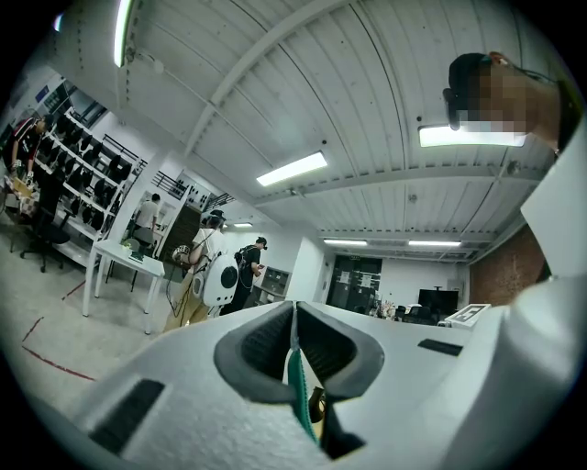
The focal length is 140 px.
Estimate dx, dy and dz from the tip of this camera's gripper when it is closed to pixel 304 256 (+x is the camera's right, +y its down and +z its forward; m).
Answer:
(0.326, 0.612, 3.852)

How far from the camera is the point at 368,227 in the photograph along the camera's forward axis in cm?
343.2

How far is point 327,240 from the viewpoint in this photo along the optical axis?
3.957 m

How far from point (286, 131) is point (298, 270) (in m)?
3.182

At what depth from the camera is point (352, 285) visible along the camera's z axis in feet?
15.566

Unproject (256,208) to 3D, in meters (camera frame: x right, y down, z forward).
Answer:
(-1.043, -0.699, 3.793)

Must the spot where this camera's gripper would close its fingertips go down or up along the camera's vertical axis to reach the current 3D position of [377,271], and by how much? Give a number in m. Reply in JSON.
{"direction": "down", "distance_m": 1.308}

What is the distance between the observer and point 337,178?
2239 millimetres

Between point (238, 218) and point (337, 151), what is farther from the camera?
point (238, 218)

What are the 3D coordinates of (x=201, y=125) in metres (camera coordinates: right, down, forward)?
(-1.402, -1.653, 1.554)

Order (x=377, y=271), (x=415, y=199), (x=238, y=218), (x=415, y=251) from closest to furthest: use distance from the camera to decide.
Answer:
1. (x=415, y=199)
2. (x=415, y=251)
3. (x=377, y=271)
4. (x=238, y=218)

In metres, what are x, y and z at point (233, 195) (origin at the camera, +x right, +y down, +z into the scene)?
(-1.512, -0.974, 3.269)

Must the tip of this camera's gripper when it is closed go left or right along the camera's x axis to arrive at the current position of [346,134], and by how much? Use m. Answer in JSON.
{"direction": "right", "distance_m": 0.655}

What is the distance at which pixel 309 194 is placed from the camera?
2.569 meters

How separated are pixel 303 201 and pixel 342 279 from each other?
350.9 centimetres

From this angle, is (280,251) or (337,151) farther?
(280,251)

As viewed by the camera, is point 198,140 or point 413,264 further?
point 413,264

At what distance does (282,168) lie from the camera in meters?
1.795

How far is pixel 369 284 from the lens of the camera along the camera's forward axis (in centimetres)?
445.3

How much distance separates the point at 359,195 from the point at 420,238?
2.077 meters

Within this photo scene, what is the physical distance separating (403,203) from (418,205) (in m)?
0.311

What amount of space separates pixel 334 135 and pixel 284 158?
35.85 inches

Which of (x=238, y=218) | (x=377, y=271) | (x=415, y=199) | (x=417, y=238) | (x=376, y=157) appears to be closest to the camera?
(x=376, y=157)

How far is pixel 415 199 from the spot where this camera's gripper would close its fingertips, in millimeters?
2873

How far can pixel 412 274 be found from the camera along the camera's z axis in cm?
375.6

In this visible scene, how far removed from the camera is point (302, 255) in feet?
12.727

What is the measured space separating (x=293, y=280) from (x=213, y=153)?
11.543 feet
